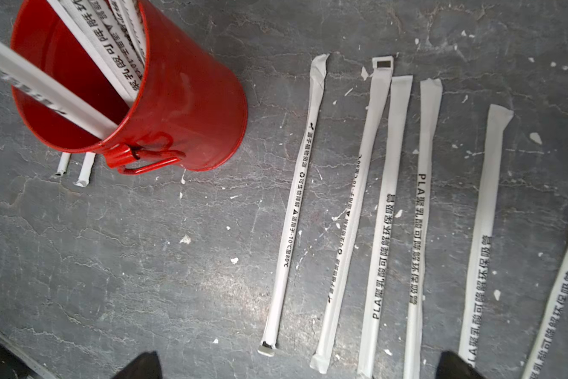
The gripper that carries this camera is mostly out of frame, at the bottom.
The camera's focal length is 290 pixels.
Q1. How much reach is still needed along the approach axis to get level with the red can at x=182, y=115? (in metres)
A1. around 0.112 metres

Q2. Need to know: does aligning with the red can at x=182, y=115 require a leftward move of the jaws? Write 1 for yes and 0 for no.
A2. 1

